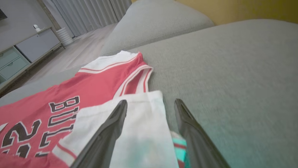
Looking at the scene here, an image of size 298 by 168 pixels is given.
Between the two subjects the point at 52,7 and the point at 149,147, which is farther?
the point at 52,7

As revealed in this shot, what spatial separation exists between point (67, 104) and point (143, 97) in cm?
15.2

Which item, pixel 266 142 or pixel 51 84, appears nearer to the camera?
pixel 266 142

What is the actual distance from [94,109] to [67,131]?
0.05 meters

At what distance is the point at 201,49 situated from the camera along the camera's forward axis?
23.8 centimetres

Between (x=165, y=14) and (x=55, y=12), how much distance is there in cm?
372.7

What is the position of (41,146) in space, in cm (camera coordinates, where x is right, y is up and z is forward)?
(-15.7, -9.0, 15.7)

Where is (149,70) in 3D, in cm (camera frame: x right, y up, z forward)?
(0.0, 2.4, 21.3)

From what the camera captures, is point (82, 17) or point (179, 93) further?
point (82, 17)

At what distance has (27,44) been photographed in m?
1.88

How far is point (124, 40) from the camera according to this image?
55.4 cm

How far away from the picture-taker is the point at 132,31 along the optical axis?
23.38 inches

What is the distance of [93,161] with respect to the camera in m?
0.05

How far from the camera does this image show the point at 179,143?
4.37 inches

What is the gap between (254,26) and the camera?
0.884 ft

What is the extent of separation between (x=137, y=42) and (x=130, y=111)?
1.429 feet

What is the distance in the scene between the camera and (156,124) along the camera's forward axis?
0.13m
